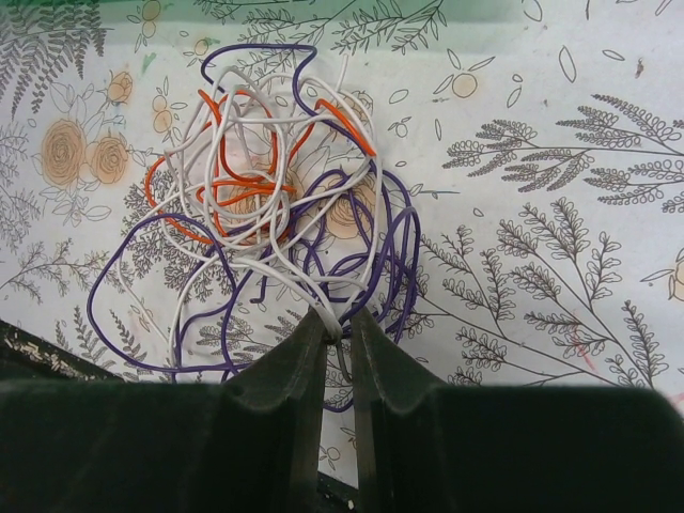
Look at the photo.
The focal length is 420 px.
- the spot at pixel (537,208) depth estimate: 14.8cm
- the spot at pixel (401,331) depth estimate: 16.7cm
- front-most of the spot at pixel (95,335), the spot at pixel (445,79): the spot at pixel (445,79)
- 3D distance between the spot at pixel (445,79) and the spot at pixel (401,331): 9.9cm
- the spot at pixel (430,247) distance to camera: 16.3cm
